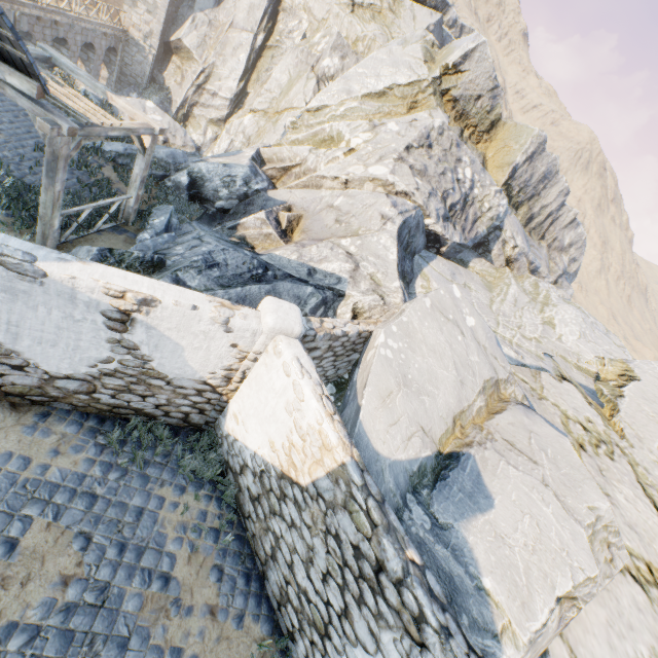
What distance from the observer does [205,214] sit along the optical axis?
13.7m

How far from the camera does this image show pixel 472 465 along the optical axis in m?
5.49

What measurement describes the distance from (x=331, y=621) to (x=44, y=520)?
165 inches

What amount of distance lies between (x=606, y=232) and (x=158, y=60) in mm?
67674

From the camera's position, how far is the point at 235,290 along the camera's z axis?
23.9ft

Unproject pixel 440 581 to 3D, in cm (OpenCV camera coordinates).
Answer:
(142, 321, 418)

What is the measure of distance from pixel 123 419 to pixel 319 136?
14.1 metres

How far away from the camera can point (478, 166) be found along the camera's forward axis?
52.8 ft

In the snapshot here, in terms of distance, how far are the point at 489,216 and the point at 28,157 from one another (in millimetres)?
18568

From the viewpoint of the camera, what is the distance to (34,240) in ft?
25.3

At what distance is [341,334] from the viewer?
21.7 ft

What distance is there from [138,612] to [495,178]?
24.4 m

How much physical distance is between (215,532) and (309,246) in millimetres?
7203

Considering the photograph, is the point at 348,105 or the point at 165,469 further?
the point at 348,105

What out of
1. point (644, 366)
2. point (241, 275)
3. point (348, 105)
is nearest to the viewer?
point (241, 275)

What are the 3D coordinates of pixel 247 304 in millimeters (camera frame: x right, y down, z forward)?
(-1879, -555, 7562)

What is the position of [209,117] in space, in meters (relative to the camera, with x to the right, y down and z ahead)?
(-9.90, -17.47, 27.20)

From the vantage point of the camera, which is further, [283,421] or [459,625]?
[283,421]

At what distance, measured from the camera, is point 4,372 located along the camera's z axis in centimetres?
485

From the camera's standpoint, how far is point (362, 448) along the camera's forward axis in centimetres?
534

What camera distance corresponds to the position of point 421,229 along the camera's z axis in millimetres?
12797

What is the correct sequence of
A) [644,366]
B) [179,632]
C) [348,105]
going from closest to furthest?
[179,632] → [644,366] → [348,105]

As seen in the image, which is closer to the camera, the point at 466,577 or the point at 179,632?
the point at 466,577
